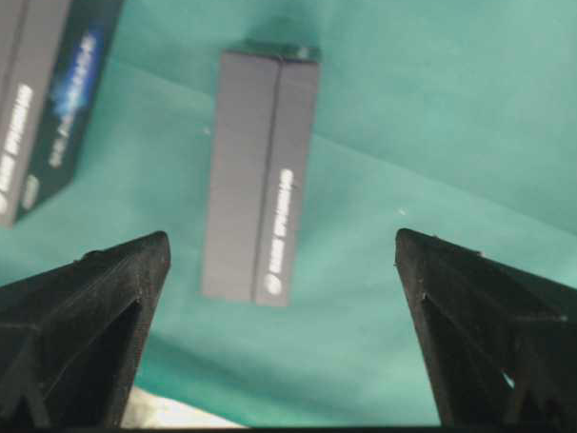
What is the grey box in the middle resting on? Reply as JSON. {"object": "grey box", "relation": "on", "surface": "green surface"}
Give me the direct distance from the spot at pixel (125,158) to the spot @ (259,171). 13.7 cm
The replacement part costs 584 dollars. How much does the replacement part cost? The replacement part costs 584 dollars.
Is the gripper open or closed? The gripper is open.
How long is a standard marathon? About 42.2 kilometres
Camera-to-spot @ (259,171) range? 33.5 cm
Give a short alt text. Gripper above small boxes on green
Let me know the depth of the spot at pixel (125,158). 42.9 cm
